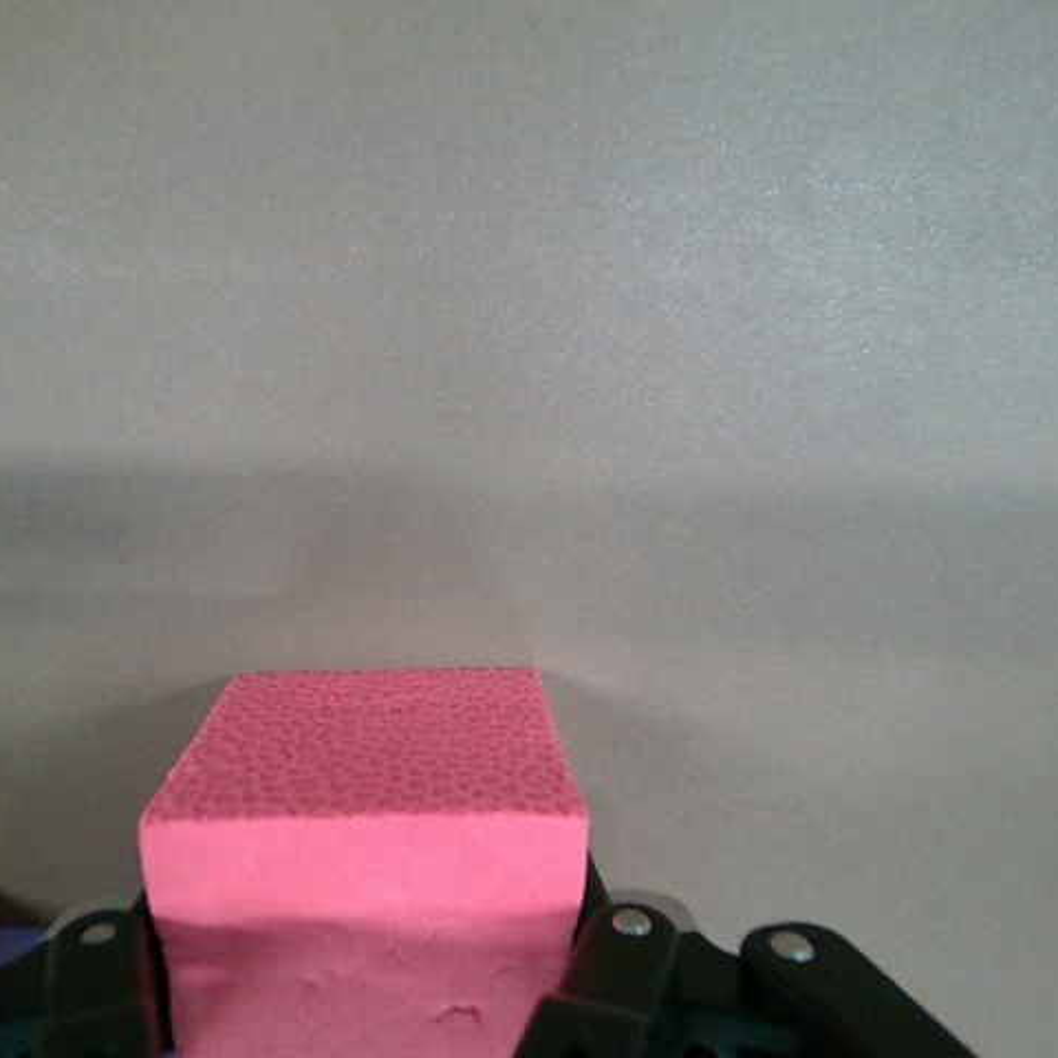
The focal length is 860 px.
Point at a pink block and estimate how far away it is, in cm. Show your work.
Location: (364, 838)
Endpoints: (144, 862), (585, 862)
Size in pixels = 585 - 144 = 441 px
Actual size: about 5.7 cm
Distance = focal length * actual size / size in pixels = 860 * 5.7 / 441 = 11.1 cm
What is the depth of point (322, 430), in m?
0.15
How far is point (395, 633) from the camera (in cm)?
16.2
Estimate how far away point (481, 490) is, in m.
0.16
